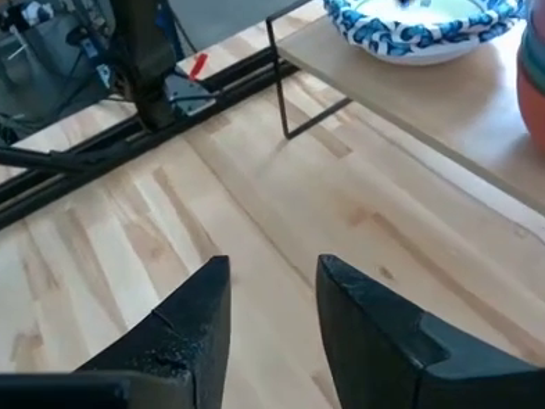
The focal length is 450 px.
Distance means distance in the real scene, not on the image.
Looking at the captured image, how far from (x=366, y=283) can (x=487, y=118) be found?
1.161ft

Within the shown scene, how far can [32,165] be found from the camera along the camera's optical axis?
576mm

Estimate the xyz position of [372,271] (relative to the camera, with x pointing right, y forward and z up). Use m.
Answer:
(0.104, 0.483, -0.070)

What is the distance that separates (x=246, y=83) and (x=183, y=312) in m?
0.676

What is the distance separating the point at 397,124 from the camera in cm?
41.8

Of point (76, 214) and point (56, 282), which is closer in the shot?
point (56, 282)

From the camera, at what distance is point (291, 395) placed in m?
0.413

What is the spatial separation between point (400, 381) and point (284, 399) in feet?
1.230

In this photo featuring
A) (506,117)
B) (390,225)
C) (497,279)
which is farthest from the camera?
(390,225)

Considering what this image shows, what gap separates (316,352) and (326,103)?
37.9 centimetres

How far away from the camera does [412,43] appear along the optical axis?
0.406 metres

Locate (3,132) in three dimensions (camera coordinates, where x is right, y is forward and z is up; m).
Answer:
(-0.965, 1.549, 0.259)

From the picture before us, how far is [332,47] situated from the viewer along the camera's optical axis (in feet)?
1.640

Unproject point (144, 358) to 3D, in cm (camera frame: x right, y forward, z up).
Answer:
(-1.7, 5.9, -2.1)

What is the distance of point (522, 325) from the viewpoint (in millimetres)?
426

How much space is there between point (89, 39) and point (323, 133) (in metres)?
2.012

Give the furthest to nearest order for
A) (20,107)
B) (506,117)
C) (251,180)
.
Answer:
(20,107) > (251,180) > (506,117)

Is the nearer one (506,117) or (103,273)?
(506,117)

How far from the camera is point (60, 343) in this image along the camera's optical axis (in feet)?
1.569

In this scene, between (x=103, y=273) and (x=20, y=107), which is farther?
(x=20, y=107)

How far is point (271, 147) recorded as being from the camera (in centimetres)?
63.0

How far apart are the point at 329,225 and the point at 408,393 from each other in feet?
1.527

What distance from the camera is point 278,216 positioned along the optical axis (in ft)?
1.798
